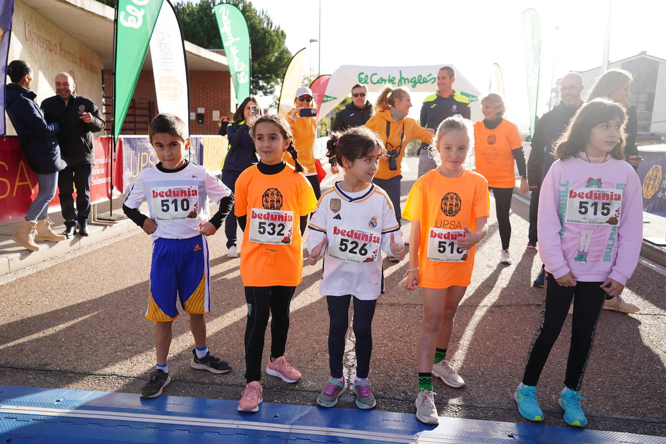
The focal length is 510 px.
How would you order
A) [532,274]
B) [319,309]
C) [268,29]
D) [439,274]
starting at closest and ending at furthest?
[439,274], [319,309], [532,274], [268,29]

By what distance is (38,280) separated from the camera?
5.38 metres

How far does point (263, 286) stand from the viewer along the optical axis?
301 cm

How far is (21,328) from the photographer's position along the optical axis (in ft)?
13.4

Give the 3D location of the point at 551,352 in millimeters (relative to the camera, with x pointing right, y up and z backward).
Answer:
(1668, -994, -3873)

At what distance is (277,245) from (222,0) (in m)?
39.7

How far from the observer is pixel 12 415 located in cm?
283

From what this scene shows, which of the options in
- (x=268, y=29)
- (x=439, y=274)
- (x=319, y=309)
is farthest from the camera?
(x=268, y=29)

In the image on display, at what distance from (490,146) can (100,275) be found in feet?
15.9

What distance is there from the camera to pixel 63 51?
15.0 meters

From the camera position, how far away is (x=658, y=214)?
25.7ft

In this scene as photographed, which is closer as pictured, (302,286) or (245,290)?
(245,290)

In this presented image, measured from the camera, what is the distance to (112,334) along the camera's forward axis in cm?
403

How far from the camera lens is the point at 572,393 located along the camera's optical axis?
2.98m

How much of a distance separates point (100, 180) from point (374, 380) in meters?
6.46

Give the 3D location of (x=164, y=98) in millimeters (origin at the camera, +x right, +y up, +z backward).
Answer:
(-2978, 2183, -8938)

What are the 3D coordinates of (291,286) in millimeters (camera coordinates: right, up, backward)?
(-255, -391, -3088)

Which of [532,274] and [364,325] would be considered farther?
[532,274]

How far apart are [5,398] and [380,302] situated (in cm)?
312

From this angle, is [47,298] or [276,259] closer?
[276,259]

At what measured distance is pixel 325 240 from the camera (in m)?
2.96

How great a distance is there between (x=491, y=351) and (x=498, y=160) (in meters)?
3.05

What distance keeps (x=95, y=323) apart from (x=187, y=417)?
182cm
